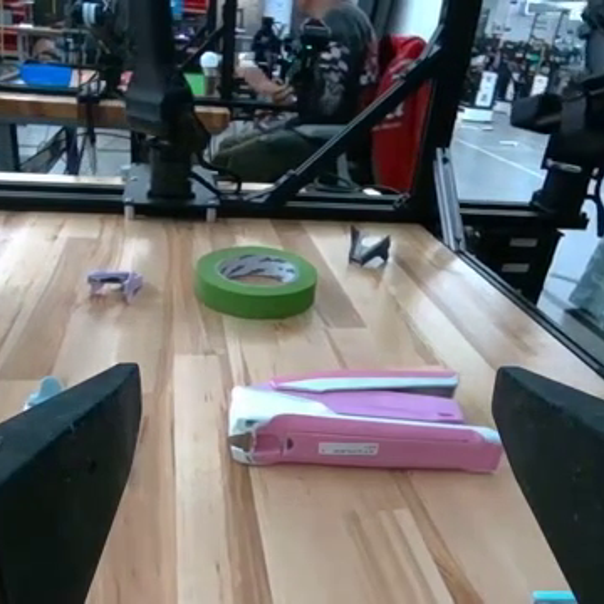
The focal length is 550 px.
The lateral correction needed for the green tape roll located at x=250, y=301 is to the left.
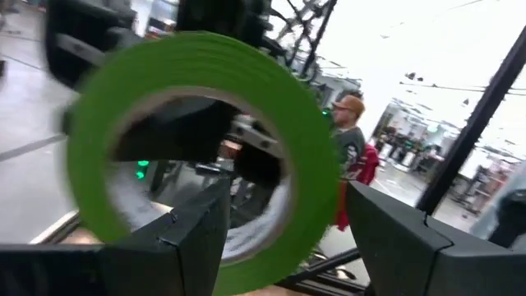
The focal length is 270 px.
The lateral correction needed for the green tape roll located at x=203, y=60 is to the left.
